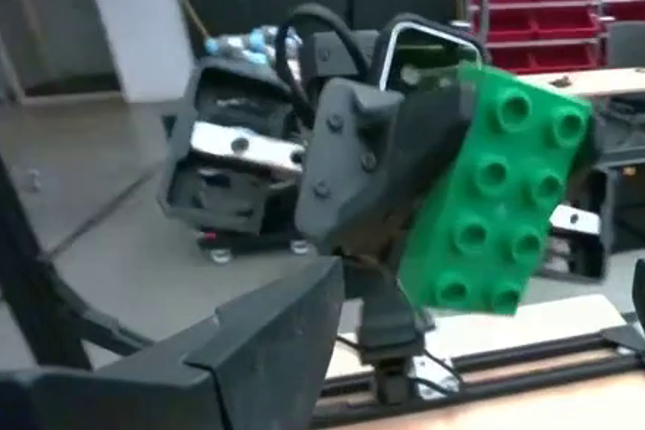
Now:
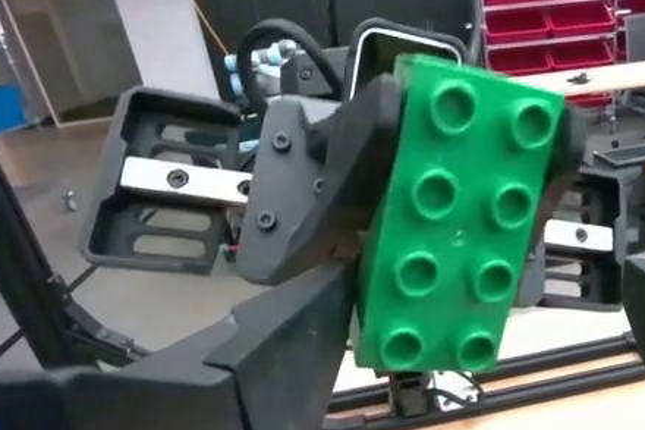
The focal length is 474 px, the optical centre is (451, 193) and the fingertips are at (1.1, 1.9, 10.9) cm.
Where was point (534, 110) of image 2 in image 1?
[571, 117]
